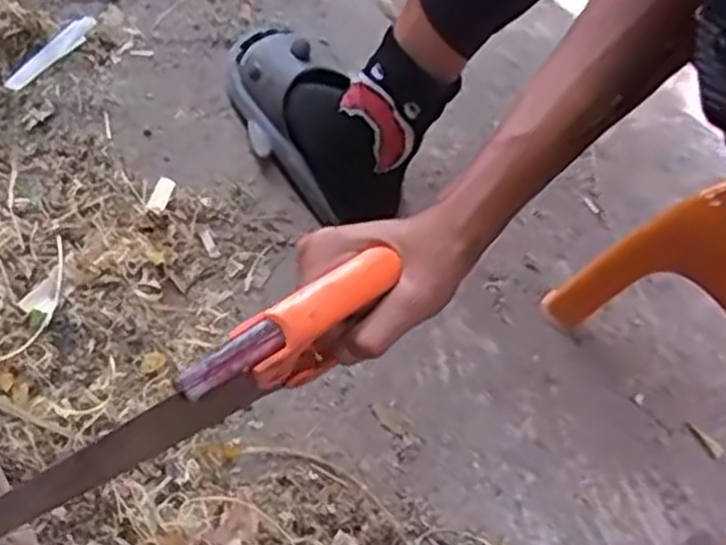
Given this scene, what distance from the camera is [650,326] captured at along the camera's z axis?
0.884 meters

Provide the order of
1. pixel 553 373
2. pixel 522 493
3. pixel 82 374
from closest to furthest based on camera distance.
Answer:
pixel 82 374
pixel 522 493
pixel 553 373

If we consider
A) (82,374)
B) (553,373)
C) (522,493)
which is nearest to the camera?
(82,374)

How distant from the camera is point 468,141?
0.982m

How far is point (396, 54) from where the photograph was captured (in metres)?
0.748

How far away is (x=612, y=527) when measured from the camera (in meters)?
0.749

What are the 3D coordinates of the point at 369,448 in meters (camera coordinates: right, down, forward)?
(0.002, 0.163, 0.721)

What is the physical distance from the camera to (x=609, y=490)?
771mm

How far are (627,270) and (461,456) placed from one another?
0.216 meters

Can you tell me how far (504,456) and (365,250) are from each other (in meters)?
0.371

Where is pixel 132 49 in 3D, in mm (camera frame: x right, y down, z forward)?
(-286, -276, 936)

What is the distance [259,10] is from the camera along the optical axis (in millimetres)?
1009

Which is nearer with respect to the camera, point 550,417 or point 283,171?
point 550,417

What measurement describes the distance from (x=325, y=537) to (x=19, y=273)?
1.207 feet

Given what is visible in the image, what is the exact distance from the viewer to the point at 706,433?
0.829 meters

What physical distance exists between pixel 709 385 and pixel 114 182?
0.634 metres

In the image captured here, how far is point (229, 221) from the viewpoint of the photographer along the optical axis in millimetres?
825

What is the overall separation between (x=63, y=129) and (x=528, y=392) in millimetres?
567

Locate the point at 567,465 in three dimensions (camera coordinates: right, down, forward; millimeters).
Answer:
(181, 183, 775)

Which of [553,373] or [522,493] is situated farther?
[553,373]

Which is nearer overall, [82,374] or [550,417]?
[82,374]

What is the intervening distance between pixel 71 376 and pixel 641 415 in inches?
21.66

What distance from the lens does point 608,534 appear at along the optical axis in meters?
0.743
